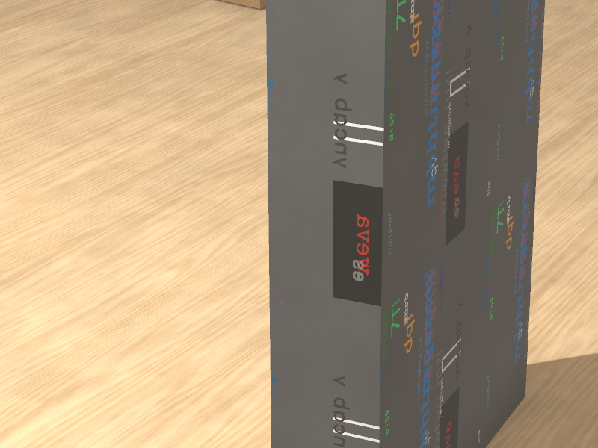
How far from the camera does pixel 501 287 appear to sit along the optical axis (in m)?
0.848

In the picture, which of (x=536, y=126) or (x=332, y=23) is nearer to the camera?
(x=332, y=23)

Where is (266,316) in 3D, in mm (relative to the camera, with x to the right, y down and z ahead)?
(-20, 58, 1026)

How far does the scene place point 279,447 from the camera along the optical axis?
0.744m

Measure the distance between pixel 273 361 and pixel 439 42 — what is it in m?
0.158

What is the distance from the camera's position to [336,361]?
71.5 centimetres

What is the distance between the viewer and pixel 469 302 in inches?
31.69

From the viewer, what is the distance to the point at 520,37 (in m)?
0.813

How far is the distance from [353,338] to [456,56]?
5.29 inches

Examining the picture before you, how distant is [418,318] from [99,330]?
0.321 meters

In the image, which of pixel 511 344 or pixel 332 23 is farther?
pixel 511 344

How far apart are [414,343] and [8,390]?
29.2 cm

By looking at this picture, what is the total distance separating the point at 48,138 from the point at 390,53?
2.427 ft

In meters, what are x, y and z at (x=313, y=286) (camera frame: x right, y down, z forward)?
(0.006, 0.027, 0.708)

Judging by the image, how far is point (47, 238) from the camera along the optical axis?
115.1cm

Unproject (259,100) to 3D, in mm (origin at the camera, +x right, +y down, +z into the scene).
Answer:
(-35, -109, 1459)

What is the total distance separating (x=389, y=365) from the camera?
71.7cm

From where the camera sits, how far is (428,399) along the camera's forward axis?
771mm

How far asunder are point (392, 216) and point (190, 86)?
830 mm

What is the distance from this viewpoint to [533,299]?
104.8 centimetres

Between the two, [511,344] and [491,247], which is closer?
[491,247]

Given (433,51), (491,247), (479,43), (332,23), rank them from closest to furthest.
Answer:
(332,23) → (433,51) → (479,43) → (491,247)

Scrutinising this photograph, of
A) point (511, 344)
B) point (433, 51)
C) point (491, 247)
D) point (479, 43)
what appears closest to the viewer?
point (433, 51)
